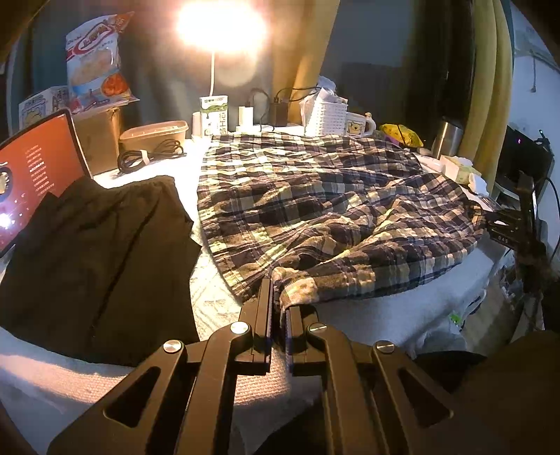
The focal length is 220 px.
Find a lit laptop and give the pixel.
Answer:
(31,174)

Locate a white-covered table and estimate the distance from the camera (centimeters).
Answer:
[217, 298], 16.7 centimeters

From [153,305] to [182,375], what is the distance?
11.4 centimetres

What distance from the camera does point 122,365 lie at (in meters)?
0.103

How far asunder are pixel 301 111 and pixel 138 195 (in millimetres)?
491

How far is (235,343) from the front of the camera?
0.069 metres

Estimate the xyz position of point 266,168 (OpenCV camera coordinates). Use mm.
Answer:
(-19, -103, 348)

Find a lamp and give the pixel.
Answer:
[220, 25]

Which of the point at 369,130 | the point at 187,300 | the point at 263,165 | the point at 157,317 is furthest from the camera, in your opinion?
the point at 369,130

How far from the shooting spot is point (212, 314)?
15.5 cm

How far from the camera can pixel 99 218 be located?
199 millimetres

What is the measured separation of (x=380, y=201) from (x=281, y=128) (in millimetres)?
375

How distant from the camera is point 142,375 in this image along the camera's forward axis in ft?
0.153

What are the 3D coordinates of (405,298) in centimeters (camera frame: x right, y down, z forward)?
(12.0, 6.4, 17.2)

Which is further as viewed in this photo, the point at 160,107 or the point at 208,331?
the point at 160,107

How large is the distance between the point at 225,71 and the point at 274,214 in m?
0.423

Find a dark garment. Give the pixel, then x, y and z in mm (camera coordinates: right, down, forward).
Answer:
(94, 259), at (-189, 29, 161)

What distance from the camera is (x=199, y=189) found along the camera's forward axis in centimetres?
27.4

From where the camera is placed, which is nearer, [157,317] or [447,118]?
[157,317]

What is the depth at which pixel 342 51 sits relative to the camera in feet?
1.705

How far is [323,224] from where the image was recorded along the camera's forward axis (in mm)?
225
